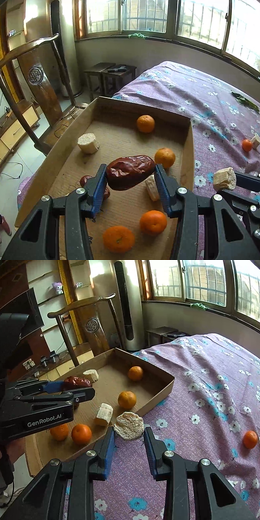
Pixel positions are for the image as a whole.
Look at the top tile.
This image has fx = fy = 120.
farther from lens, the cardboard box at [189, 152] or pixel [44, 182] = the cardboard box at [189, 152]
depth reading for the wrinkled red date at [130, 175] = 95 mm
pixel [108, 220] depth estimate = 130 mm
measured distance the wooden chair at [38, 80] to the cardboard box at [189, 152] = 704 mm
